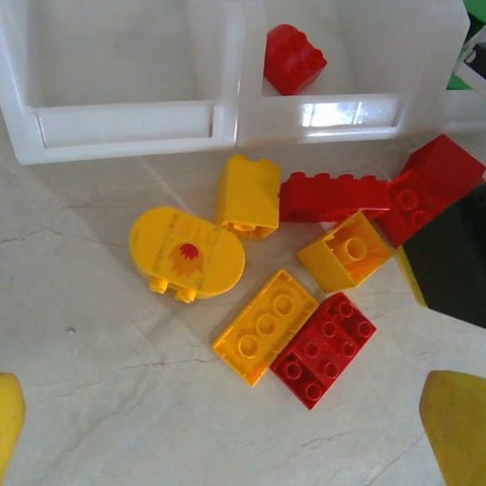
If the yellow brick at (262, 329) stays perfectly still, does the gripper have to move to the right to line up with it? Reply YES or NO.
YES
How do I get the red lego at (330, 339) to the location of the yellow brick at (262, 329)? Answer in camera directions: left/right, up/down, forward/back.
Left 39 mm, up 5 mm and forward 4 mm
